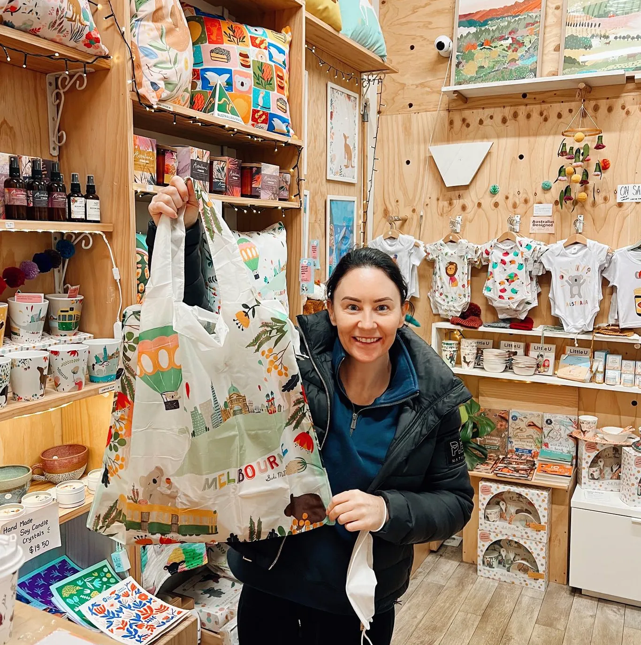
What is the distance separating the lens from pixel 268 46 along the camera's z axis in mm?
2238

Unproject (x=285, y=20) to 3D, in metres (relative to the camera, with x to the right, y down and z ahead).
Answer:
(-0.13, -1.17, 2.43)

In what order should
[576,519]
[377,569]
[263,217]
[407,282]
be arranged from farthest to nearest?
[407,282] > [576,519] > [263,217] > [377,569]

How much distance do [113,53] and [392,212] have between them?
7.70 feet

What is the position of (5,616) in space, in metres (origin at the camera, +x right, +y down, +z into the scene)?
(-0.53, 0.49, 1.06)

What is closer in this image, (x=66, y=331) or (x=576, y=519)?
(x=66, y=331)

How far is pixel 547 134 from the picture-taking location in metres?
3.36

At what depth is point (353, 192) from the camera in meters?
3.67

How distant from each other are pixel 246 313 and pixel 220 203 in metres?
0.98

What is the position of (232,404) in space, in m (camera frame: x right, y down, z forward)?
(-0.16, 0.15, 1.17)

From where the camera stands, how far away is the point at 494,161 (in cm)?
351

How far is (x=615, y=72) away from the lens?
118 inches

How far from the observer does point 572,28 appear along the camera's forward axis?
316 centimetres

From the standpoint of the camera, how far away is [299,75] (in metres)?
2.39

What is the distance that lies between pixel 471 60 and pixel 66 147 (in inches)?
95.2

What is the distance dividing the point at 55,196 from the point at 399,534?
119 centimetres

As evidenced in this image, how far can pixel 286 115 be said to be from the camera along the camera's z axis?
2.33m

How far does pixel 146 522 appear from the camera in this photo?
1158 millimetres

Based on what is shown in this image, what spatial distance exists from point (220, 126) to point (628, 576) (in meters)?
2.69

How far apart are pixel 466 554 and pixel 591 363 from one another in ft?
4.01

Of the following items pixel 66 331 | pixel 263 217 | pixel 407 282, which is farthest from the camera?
pixel 407 282

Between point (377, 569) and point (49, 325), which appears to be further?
point (49, 325)

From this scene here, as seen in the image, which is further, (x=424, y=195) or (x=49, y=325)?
(x=424, y=195)
